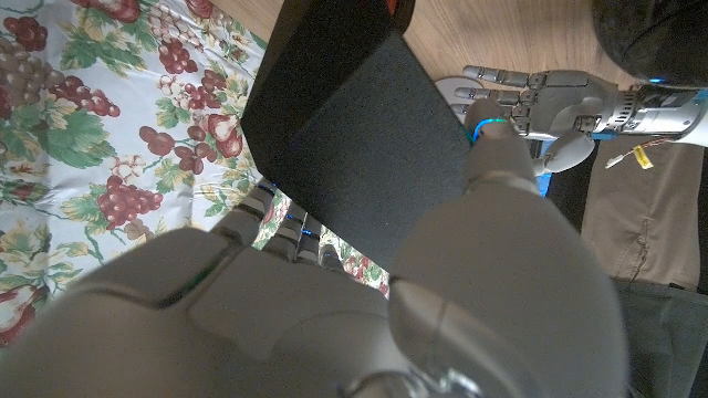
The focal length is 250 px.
(1) Checking: how far is the spot at pixel <76, 169> from my camera right now? Use inches. Reply in plain English.
Solution: The range from the camera to the spot at pixel <76, 169> is 14.9 inches.
(2) Of the spot at pixel <352, 147> and the spot at pixel <139, 211>, which is a longer way from the camera? Reply in plain English.
Solution: Of the spot at pixel <352, 147> and the spot at pixel <139, 211>, the camera is farther from the spot at pixel <139, 211>.
(3) Say the depth of the spot at pixel <611, 115>. Use inches. Reply in plain English.
Solution: The distance from the camera to the spot at pixel <611, 115> is 13.4 inches.
